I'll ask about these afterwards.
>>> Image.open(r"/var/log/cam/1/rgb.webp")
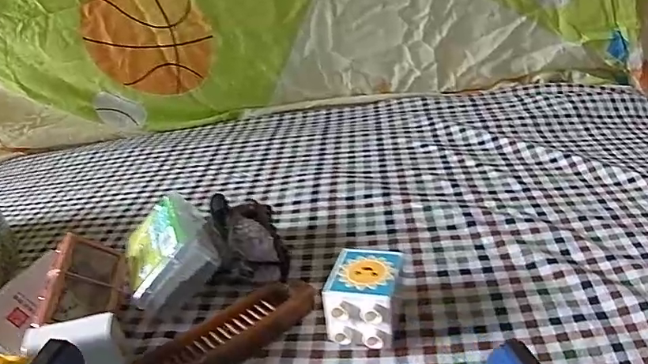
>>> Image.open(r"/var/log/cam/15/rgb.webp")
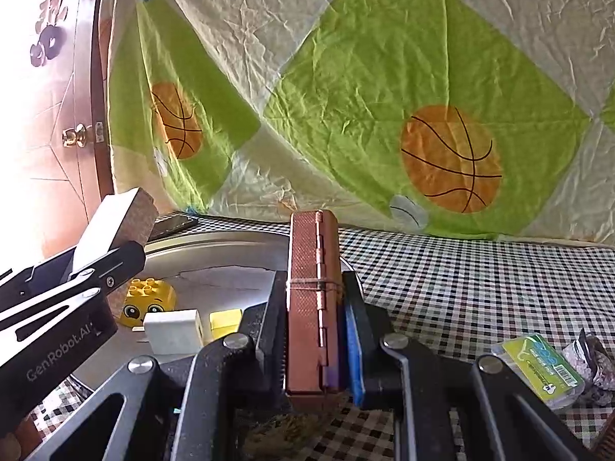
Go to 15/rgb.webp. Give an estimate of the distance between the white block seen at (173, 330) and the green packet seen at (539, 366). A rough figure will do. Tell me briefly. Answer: Estimated: 29 cm.
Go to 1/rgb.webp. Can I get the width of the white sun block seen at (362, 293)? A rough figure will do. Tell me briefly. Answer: About 3 cm, judging by the image.
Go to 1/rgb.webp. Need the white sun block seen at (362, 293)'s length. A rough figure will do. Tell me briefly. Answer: 5 cm.
